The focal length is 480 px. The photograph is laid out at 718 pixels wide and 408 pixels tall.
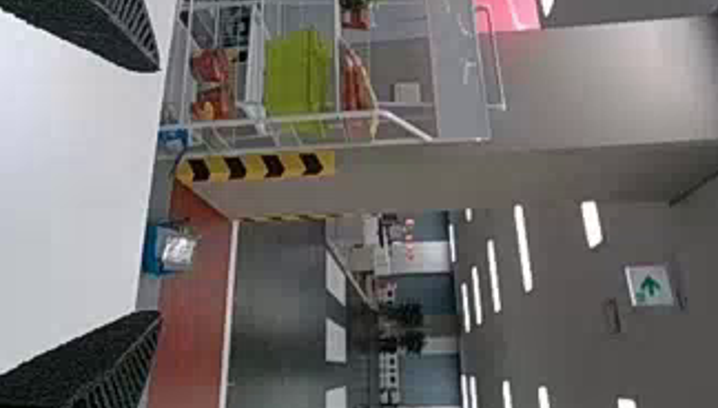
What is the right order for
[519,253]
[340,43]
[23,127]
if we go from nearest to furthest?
1. [23,127]
2. [340,43]
3. [519,253]

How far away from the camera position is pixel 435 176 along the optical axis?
2483 mm

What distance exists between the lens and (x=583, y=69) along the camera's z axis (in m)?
2.340

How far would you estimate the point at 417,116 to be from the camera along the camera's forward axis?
2.319 metres

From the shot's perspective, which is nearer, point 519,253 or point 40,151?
point 40,151

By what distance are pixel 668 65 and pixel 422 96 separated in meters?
1.186

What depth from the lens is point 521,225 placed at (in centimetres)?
660.4

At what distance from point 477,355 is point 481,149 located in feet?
28.291

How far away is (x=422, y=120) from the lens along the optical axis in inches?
89.25

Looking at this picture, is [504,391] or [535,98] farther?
[504,391]

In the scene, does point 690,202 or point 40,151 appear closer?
point 40,151

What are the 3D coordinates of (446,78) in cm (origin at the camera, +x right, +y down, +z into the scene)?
(34.1, -49.0, 186.9)

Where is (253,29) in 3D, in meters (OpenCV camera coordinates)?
(-0.489, -0.808, 2.195)

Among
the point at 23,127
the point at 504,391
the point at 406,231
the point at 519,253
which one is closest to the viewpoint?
the point at 23,127

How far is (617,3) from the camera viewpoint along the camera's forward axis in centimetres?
347.3

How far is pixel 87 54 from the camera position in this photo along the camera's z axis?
1.574 feet

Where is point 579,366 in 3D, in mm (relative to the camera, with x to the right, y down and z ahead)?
(2128, 1572, 4711)

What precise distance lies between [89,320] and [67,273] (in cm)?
5.8

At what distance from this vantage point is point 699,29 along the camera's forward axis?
7.719 ft

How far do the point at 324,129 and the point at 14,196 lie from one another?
4.675ft

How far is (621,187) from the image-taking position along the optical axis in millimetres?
2668

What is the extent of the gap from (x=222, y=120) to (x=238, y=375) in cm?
225.9

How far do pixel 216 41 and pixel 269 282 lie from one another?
2.347m
